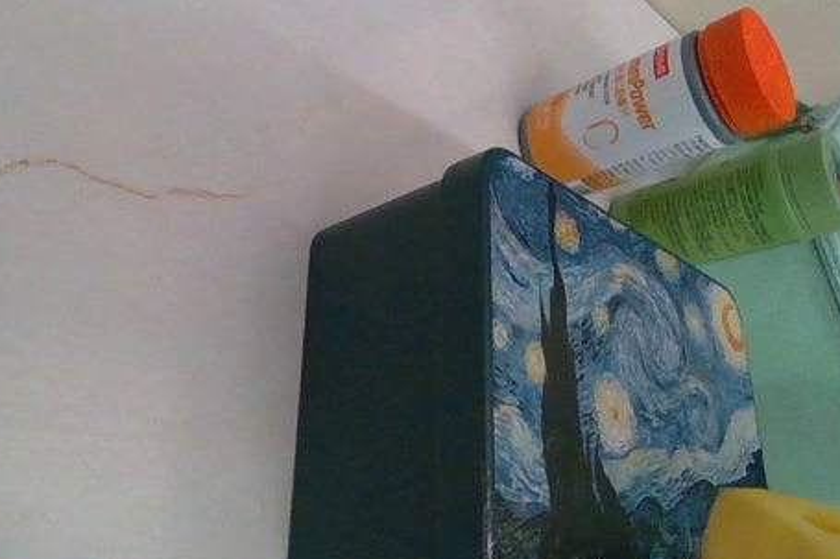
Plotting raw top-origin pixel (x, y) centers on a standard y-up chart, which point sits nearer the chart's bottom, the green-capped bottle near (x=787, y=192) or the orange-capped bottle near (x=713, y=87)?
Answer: the orange-capped bottle
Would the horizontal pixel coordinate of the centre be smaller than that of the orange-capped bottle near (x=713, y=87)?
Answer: yes
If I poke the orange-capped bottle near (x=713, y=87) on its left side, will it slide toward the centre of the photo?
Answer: no
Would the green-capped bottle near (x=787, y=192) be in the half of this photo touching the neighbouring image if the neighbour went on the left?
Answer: no
